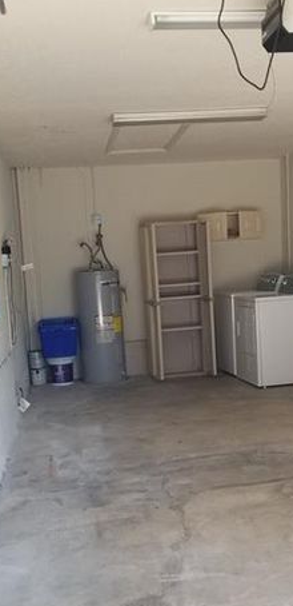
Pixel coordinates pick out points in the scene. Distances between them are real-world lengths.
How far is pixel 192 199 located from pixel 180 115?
2652mm

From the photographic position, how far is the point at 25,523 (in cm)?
358

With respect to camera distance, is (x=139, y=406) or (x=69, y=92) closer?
(x=69, y=92)

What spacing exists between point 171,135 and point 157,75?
1.97m

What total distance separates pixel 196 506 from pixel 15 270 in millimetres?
4000

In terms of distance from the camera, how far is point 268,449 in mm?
4641

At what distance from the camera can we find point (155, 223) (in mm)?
7644

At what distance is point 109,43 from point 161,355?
4.52 metres

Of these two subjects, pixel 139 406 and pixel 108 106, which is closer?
pixel 108 106

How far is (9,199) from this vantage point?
733 cm

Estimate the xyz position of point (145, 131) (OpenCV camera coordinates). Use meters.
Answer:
(0.00, -1.49, 6.19)

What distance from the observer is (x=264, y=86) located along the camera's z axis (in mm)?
4635

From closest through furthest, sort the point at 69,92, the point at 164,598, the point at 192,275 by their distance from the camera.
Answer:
1. the point at 164,598
2. the point at 69,92
3. the point at 192,275

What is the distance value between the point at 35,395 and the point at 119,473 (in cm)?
294

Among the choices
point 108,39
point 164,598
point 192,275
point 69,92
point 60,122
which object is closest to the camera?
point 164,598

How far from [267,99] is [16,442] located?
3.22 m

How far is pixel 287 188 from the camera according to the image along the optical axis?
804 cm

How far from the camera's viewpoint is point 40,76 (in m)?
4.29

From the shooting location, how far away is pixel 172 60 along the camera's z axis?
164 inches

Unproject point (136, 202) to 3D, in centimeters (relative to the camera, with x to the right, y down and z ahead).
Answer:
(-11, -116, 813)

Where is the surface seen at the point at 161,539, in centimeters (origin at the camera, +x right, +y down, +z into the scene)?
(7, 115, 324)

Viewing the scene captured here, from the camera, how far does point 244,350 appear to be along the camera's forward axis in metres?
7.19

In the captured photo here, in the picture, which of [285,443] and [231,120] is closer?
[285,443]
